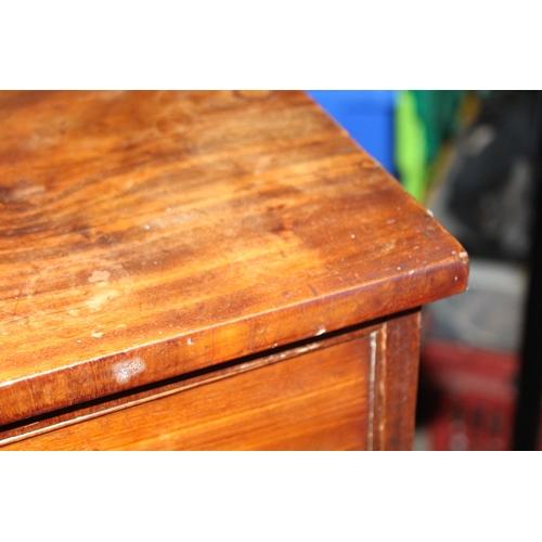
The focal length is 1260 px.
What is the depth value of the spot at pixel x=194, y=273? 123 cm
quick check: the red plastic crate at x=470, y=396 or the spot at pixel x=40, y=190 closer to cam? the spot at pixel x=40, y=190
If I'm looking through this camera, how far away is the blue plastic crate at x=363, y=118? 231 cm
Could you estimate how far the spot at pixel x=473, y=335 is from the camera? 237 cm
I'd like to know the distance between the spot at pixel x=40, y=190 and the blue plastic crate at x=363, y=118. 110 cm
